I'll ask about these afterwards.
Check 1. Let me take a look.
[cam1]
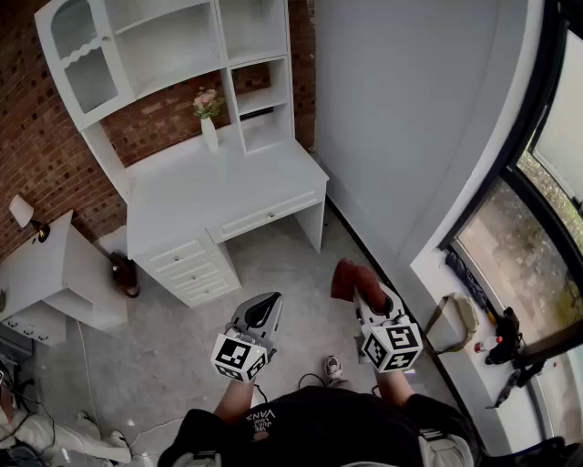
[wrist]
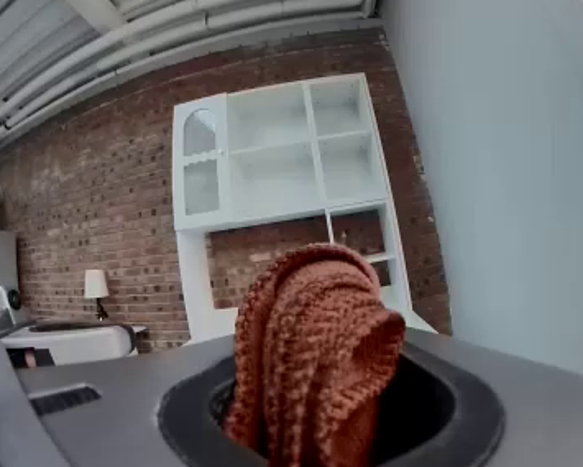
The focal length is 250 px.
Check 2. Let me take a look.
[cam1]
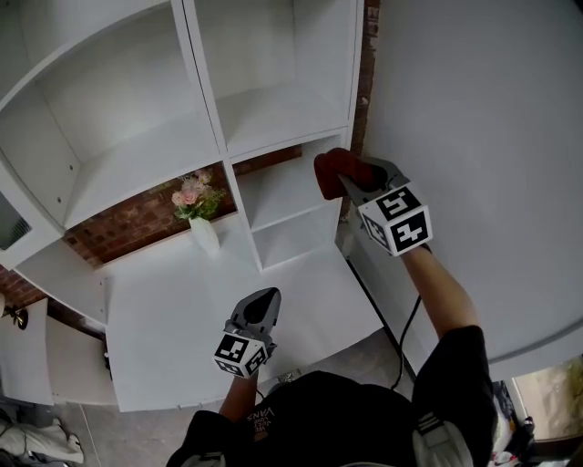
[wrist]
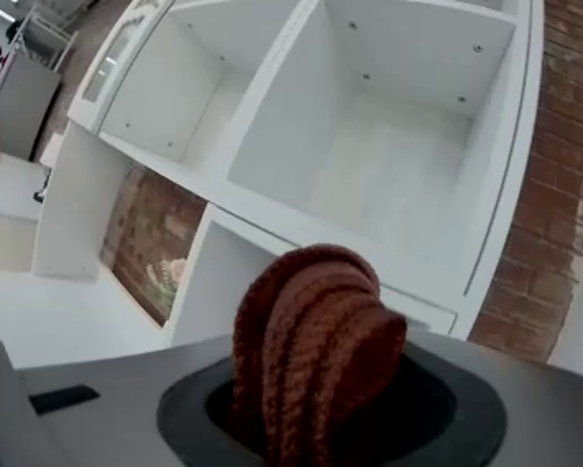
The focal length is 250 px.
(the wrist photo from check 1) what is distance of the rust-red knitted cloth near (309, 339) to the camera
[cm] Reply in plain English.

About 6 cm from the camera.

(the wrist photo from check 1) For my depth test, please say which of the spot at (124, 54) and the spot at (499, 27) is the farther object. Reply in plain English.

Farther: the spot at (124, 54)

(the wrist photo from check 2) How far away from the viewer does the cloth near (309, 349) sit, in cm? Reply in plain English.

I'd say 6 cm.

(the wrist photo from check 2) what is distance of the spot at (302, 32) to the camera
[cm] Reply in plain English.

Approximately 27 cm.

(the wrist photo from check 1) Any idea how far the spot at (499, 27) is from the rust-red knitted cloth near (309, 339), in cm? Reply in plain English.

I get 95 cm.

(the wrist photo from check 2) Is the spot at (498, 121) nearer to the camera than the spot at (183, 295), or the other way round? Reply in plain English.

The spot at (498, 121) is closest.

